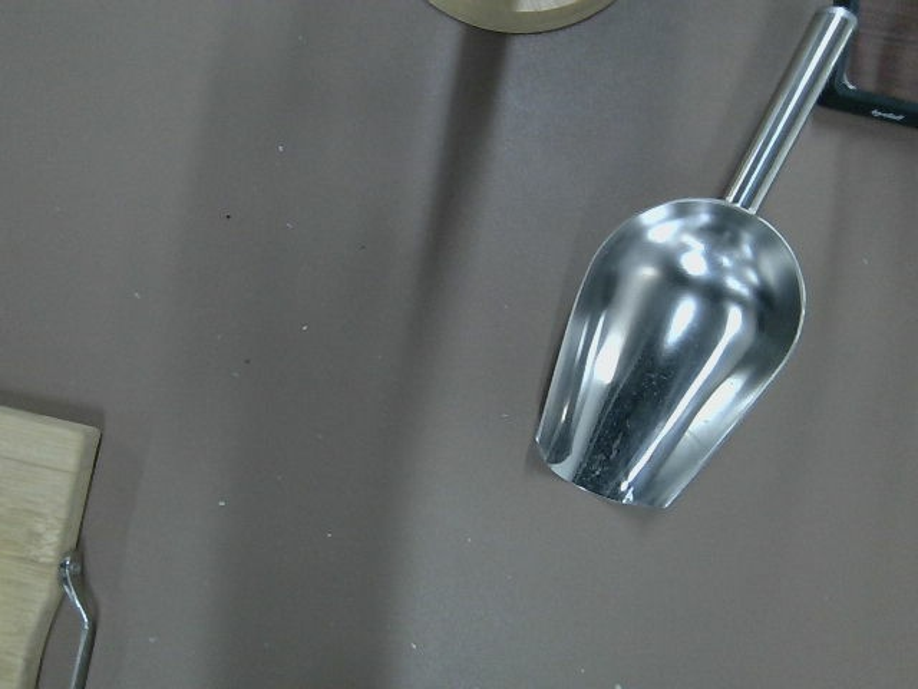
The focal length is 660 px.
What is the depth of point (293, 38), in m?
0.34
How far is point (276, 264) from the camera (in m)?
0.34
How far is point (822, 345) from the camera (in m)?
0.34
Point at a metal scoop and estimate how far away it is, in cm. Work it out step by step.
Position in the image: (676, 366)
Endpoints: (657, 206), (802, 321)
Apparent span = sqrt((802 - 657)**2 + (321 - 206)**2) = 185 px
Actual span ~ 8.1 cm
Depth = focal length * actual span / apparent span = 660 * 8.1 / 185 = 28.9 cm
